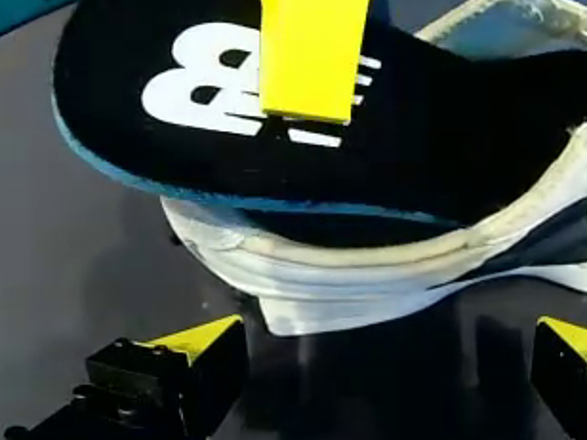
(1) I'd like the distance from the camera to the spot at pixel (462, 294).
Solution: ~17.5 centimeters.
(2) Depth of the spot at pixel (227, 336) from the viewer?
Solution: ~11.1 centimeters.
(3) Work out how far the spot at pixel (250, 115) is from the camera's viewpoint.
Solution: ~7.7 centimeters.
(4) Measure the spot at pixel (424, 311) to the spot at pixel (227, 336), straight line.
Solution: ~10.3 centimeters.
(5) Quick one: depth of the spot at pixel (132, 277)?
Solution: ~21.4 centimeters.
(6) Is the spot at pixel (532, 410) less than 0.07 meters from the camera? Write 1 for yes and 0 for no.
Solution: 0
